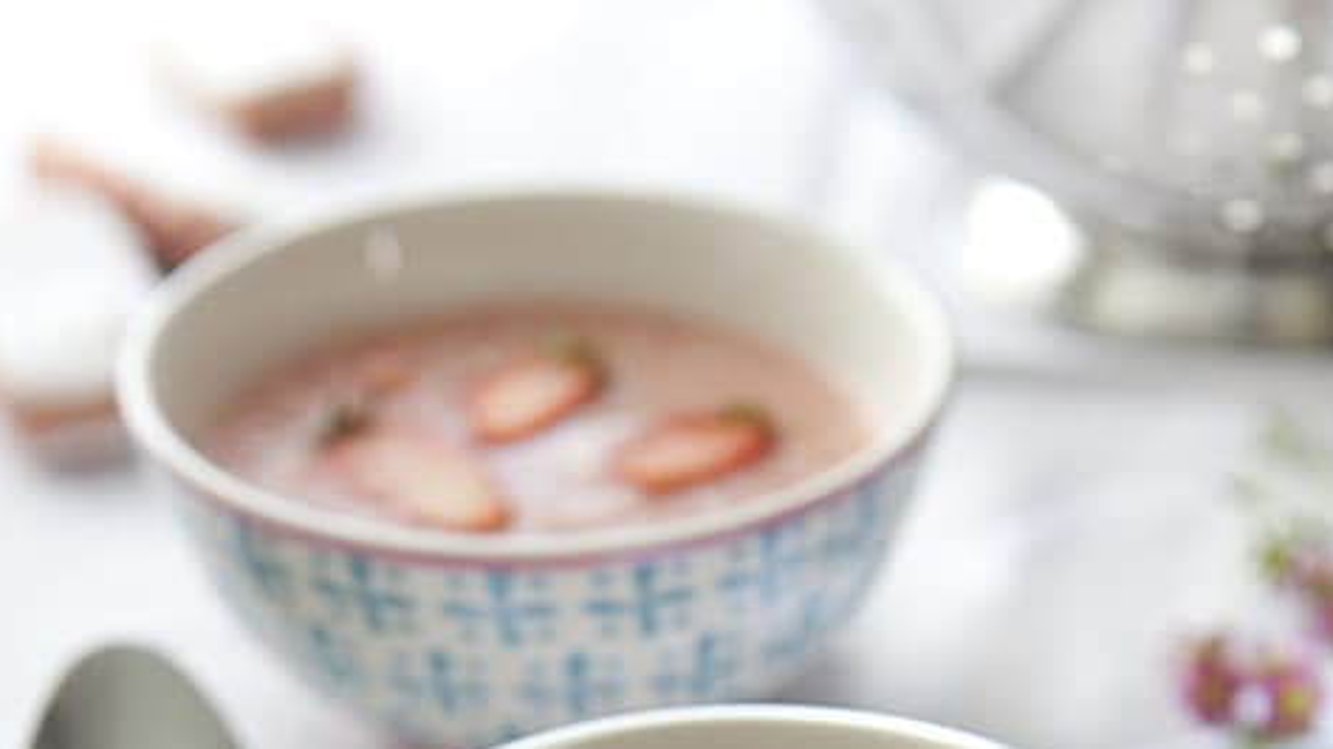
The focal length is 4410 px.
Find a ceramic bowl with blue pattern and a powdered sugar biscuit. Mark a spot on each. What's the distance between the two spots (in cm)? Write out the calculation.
Ceramic bowl with blue pattern: pixel (523, 586), depth: about 61.3 cm
Powdered sugar biscuit: pixel (46, 309), depth: about 75.3 cm
Gap across the image: about 10.4 cm
Depth gap = 75.3 - 61.3 = 14.0 cm
Total distance = sqrt(gap across the image^2 + depth gap^2) = sqrt(10.4^2 + 14.0^2) = 17.4 cm
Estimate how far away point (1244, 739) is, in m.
0.658
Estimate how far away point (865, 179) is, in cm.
82.5
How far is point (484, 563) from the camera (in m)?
0.609
